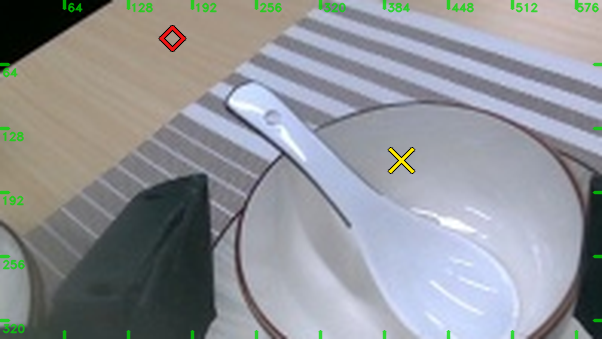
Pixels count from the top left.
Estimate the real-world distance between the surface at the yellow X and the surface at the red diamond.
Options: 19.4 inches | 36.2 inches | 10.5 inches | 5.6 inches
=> 10.5 inches
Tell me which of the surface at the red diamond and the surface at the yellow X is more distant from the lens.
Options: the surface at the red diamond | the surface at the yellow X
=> the surface at the red diamond
